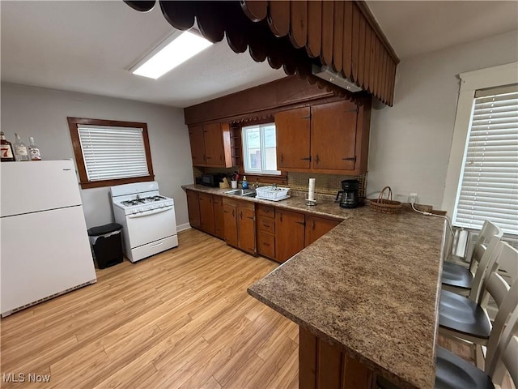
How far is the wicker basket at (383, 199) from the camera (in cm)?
208.8
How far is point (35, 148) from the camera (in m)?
2.205
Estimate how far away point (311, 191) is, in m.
2.477
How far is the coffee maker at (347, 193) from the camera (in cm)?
223.8
